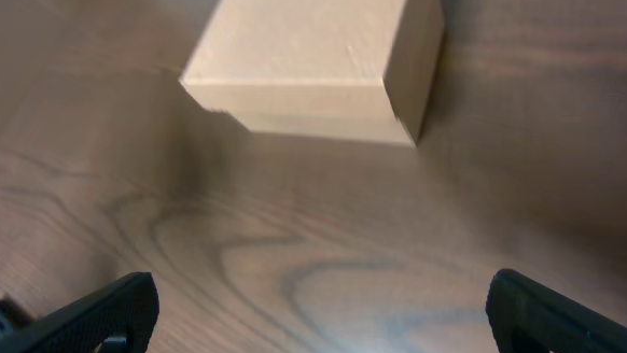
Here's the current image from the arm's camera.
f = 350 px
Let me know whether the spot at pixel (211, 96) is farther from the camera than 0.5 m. No
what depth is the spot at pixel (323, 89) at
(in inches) 9.7 in
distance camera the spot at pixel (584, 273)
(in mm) 217 mm
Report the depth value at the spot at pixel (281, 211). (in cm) 34.2 cm
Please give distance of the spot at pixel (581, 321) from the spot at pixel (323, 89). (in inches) 8.1 in
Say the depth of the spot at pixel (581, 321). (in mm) 63 mm
